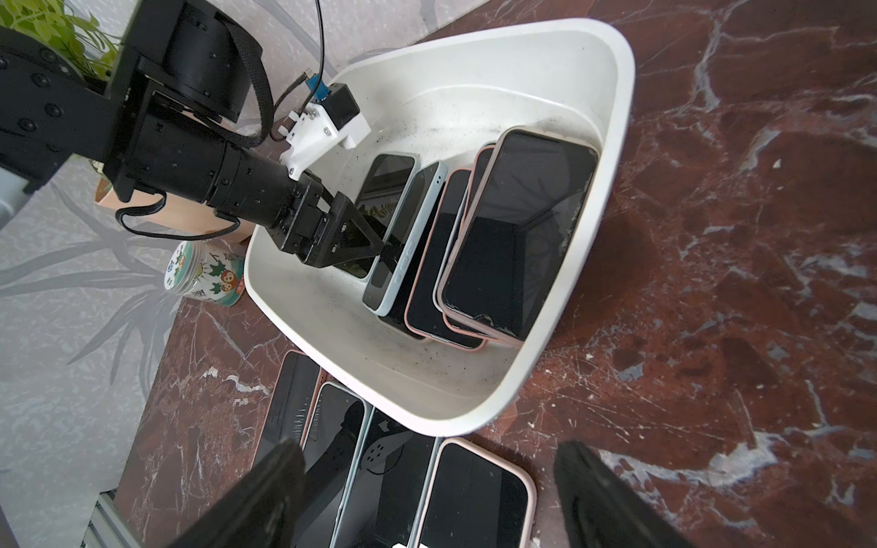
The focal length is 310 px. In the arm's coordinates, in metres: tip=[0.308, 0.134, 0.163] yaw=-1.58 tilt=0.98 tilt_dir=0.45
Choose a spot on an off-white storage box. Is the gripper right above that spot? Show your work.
Off-white storage box: pixel (612, 119)
Spot straight below the gripper: (551, 428)
Error right in the image ~ 0.073 m
Error up in the image ~ 0.156 m
Image right, in the arm's axes = (cos(yaw), sin(yaw)) = (cos(-1.58), sin(-1.58)) = (-0.009, -1.000)
Image up, in the arm's axes = (-sin(yaw), cos(yaw)) = (1.000, -0.009)
Move = error right * image right + error up * image up = 0.073 * (-0.009, -1.000) + 0.156 * (1.000, -0.009) = (0.155, -0.074) m
Goal = tip + move = (0.308, 0.134) + (0.155, -0.074) = (0.463, 0.060) m
Length of the move = sqrt(0.155**2 + (-0.074)**2) = 0.172 m
Lined up (within 0.02 m)? 0.172 >= 0.02, so no
